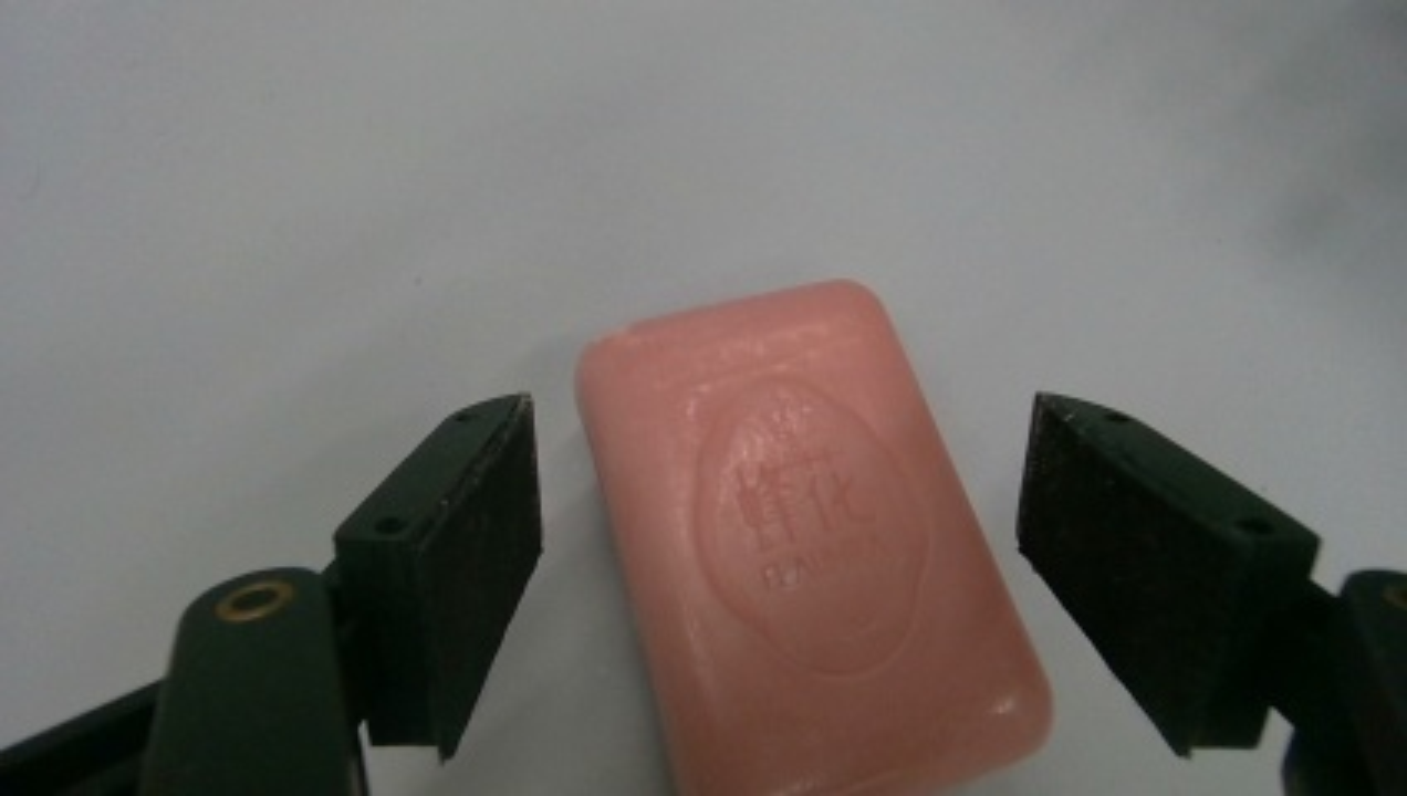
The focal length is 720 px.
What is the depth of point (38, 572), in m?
0.118
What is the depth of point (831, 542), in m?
0.104
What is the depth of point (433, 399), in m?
0.134
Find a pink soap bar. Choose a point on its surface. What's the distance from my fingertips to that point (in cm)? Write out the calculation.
Where the fingertips would meet: at (765, 446), depth ≈ 11.4 cm
Pink soap bar: at (847, 678), depth ≈ 9.7 cm
Ahead = object depth - fingertip depth = 9.7 - 11.4 = -1.7 cm
Right of the fingertips ≈ 1.0 cm
Down from the fingertips ≈ 3.0 cm
Straight-line distance = √(ahead² + right² + down²) = √((-1.7)² + 1.0² + 3.0²) = 3.6 cm
